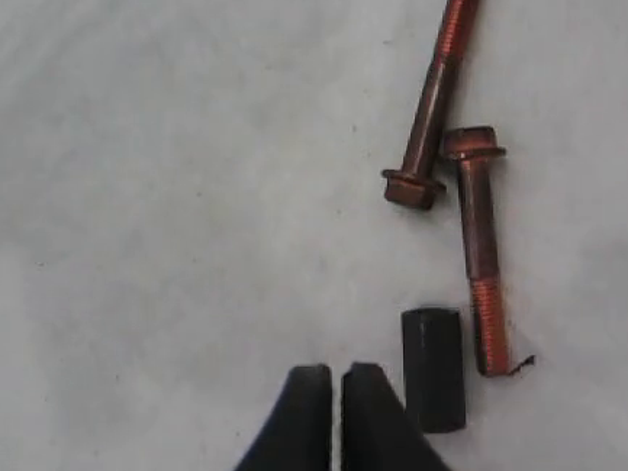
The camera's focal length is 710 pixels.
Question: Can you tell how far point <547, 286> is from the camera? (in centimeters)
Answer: The camera is separated from point <547, 286> by 21.3 centimeters.

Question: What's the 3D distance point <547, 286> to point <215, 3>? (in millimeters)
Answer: A string stretched from point <547, 286> to point <215, 3> would measure 140 millimeters.

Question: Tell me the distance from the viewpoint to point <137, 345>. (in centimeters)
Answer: The camera sees point <137, 345> at a depth of 24.5 centimeters.

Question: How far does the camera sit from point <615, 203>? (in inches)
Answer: The estimated depth of point <615, 203> from the camera is 8.2 inches.

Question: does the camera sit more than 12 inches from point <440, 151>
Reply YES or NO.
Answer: NO.

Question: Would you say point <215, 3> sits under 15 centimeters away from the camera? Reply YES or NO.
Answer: NO.

